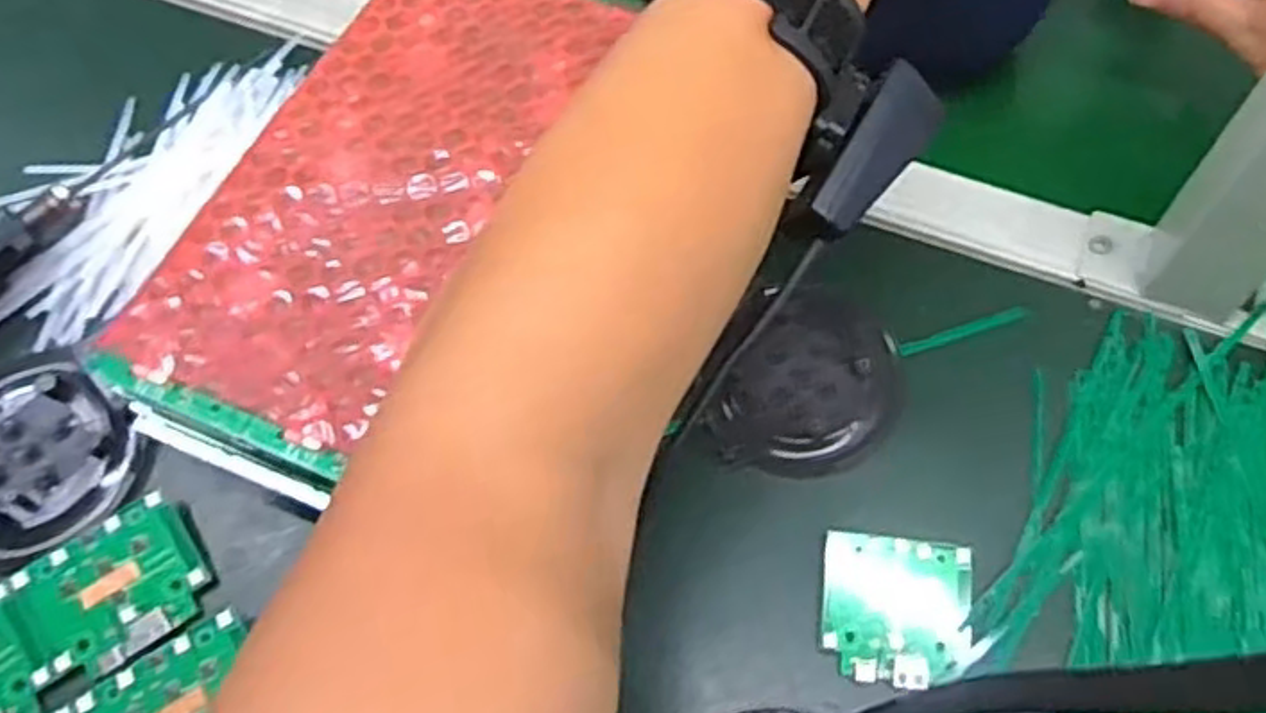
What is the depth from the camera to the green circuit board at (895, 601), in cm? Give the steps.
Opposite edges: (895, 537), (895, 691)
Real size across the line of sight: about 6.1 cm
Size in pixels = 691 - 537 = 154 px
Focal length: about 1010 px
Depth = focal length * real size / size in pixels = 1010 * 6.1 / 154 = 40.0 cm
